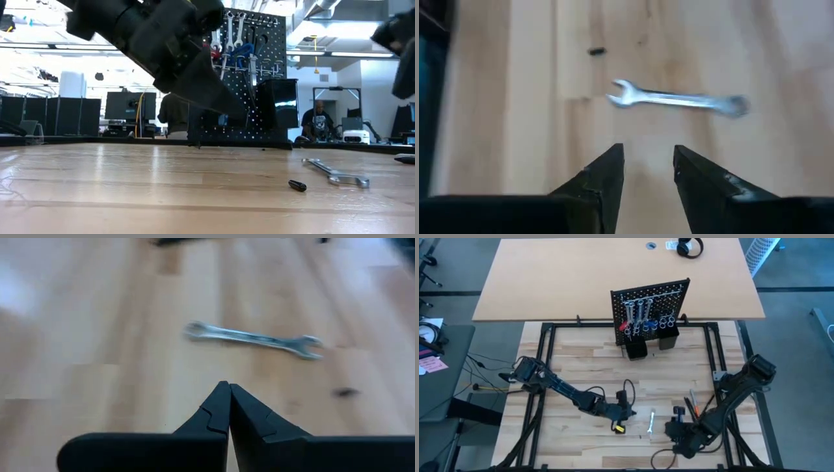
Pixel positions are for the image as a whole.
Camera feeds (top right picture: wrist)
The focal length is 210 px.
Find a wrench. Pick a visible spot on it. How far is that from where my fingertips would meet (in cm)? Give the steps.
Where the fingertips would meet: pixel (648, 153), depth ≈ 10.9 cm
Wrench: pixel (678, 99), depth ≈ 18.7 cm
Ahead = object depth − fingertip depth = 18.7 − 10.9 = 7.8 cm
Right of the fingertips ≈ 3.4 cm
Down from the fingertips ≈ -3.5 cm
Distance = √(ahead² + right² + down²) = √(7.8² + 3.4² + (-3.5)²) = 9.2 cm
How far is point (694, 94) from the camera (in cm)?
18.9
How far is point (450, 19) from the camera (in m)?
0.19
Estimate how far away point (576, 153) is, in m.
0.17
